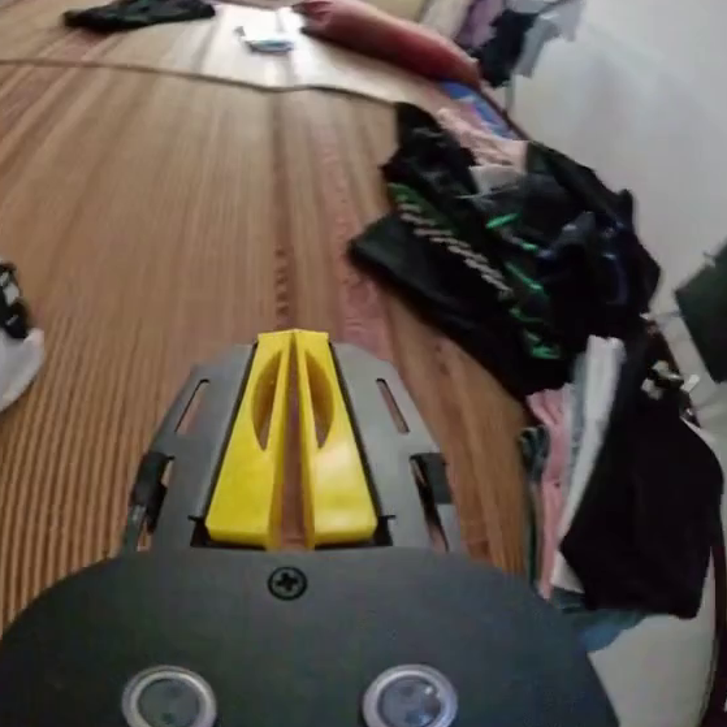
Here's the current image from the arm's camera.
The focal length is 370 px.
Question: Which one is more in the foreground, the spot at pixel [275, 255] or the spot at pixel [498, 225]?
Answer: The spot at pixel [275, 255].

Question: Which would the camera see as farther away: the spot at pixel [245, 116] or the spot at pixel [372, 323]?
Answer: The spot at pixel [245, 116].

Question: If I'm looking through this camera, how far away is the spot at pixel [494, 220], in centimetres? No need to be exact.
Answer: Approx. 76 centimetres.

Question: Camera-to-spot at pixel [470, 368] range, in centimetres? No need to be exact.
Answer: Approx. 68 centimetres.

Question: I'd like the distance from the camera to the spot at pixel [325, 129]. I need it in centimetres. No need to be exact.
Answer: Approx. 91 centimetres.

